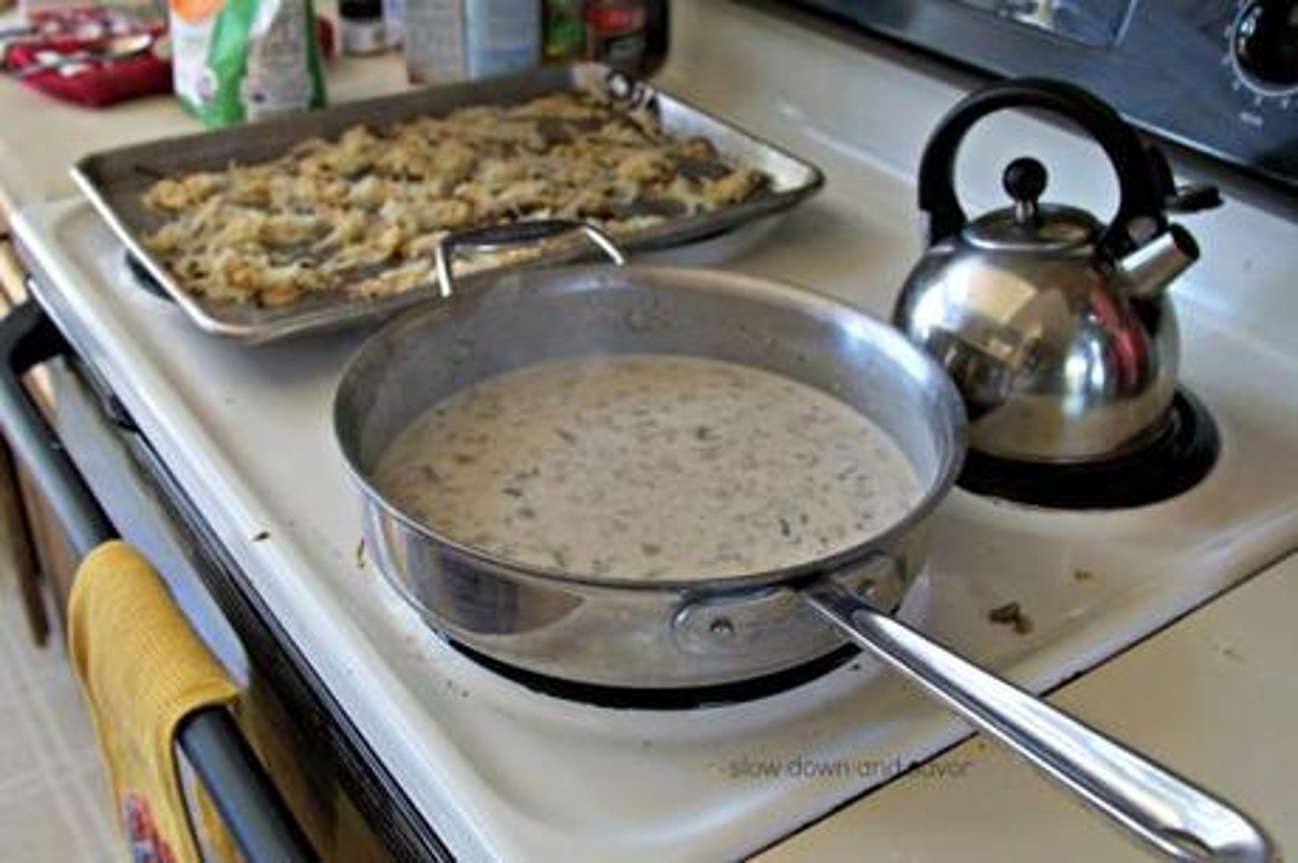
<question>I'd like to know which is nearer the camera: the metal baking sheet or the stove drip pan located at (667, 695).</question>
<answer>the stove drip pan</answer>
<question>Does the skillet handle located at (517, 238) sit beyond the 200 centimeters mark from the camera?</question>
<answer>no</answer>
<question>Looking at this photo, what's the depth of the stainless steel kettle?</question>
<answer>about 104.7 centimeters</answer>
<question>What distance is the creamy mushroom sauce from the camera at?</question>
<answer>about 101.1 centimeters</answer>
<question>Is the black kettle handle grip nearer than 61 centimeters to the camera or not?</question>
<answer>no</answer>
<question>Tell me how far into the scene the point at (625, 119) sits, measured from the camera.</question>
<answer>about 145.1 centimeters</answer>
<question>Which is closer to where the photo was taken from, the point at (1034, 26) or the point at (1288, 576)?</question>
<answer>the point at (1288, 576)</answer>
